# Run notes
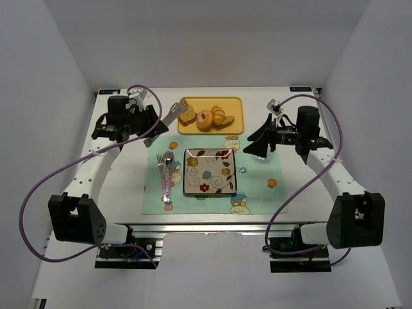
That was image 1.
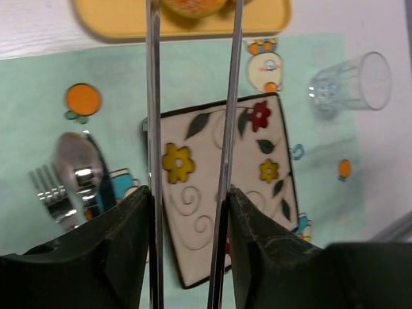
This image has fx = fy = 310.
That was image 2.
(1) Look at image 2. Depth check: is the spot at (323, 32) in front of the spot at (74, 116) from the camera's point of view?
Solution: No.
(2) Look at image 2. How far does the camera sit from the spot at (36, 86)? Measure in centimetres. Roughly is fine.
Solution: 30 cm.
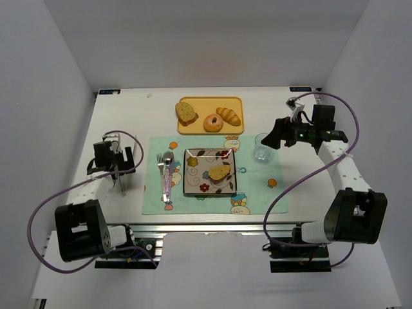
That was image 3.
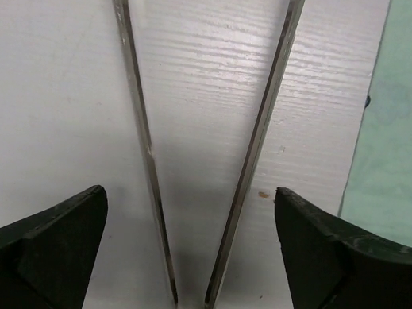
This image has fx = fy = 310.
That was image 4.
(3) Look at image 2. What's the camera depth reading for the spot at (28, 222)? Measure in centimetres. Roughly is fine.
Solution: 29 cm.
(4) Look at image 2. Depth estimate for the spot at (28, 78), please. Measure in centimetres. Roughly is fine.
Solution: 29 cm.
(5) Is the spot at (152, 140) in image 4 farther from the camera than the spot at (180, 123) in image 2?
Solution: No.
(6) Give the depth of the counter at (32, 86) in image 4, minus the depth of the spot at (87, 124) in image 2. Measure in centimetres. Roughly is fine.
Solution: -14 cm.
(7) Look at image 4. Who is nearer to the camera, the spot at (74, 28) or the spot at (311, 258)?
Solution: The spot at (311, 258).
